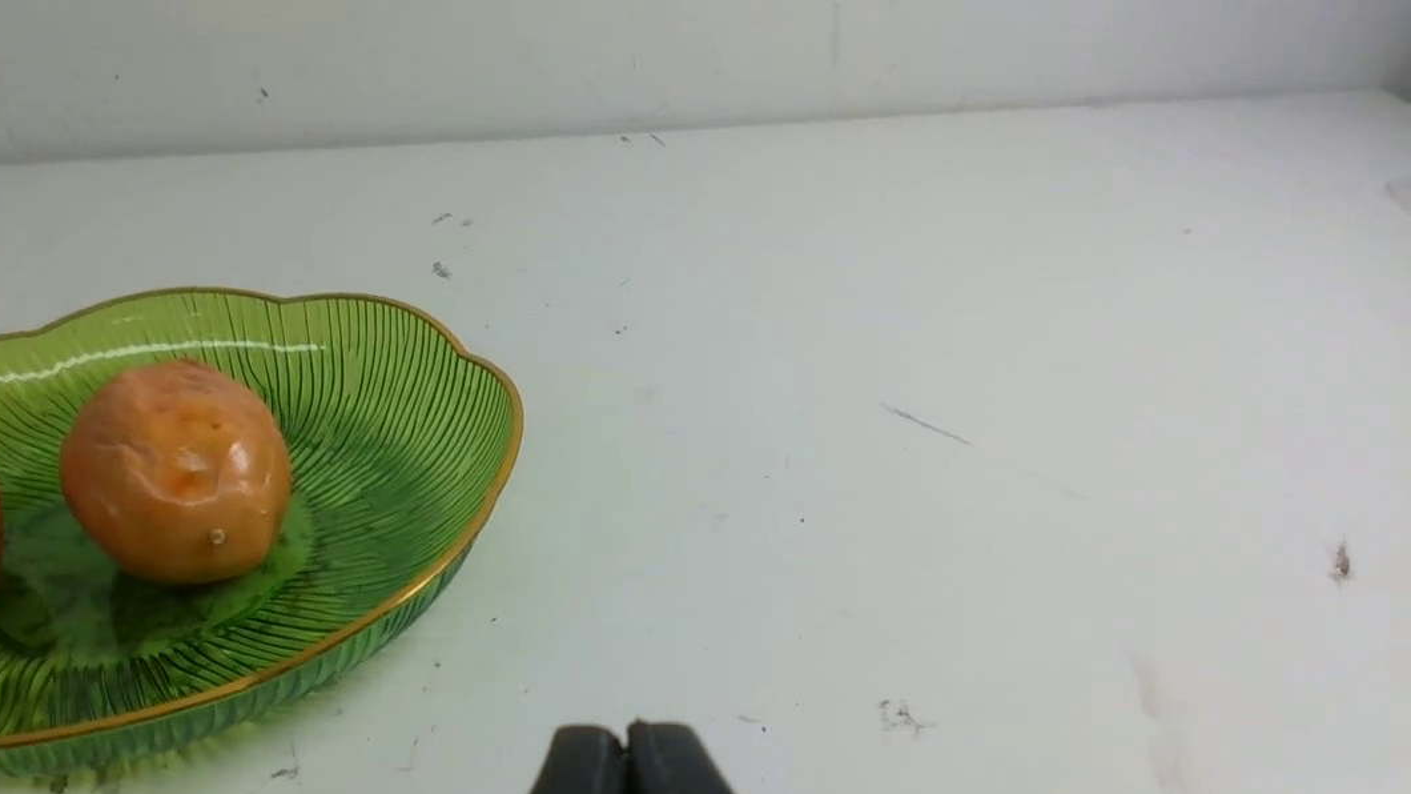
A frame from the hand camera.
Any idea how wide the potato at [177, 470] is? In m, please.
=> About 0.067 m.
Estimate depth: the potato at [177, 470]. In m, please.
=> Its depth is about 0.353 m.
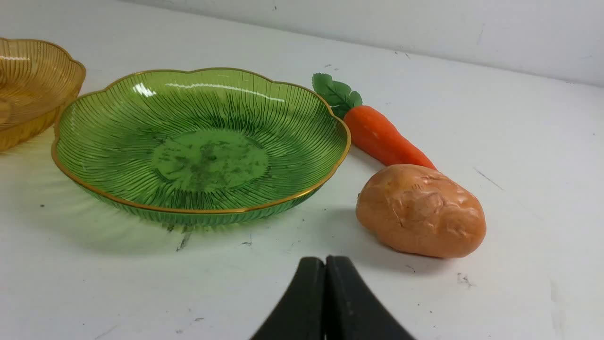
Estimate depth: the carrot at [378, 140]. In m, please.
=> Its depth is about 0.430 m.
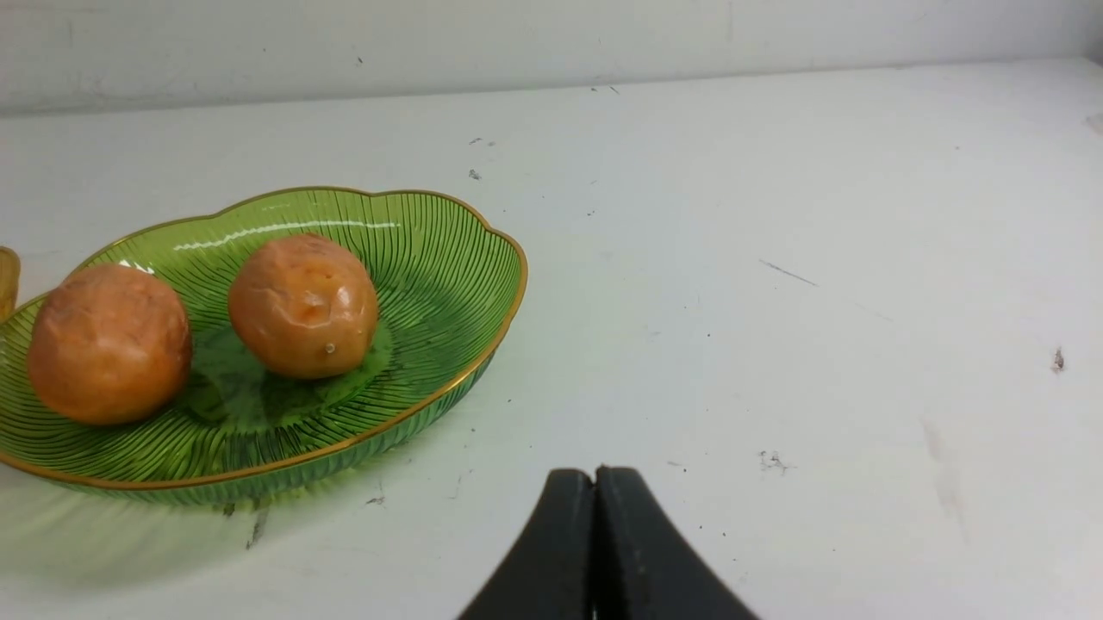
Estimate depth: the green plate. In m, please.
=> Its depth is about 0.357 m.
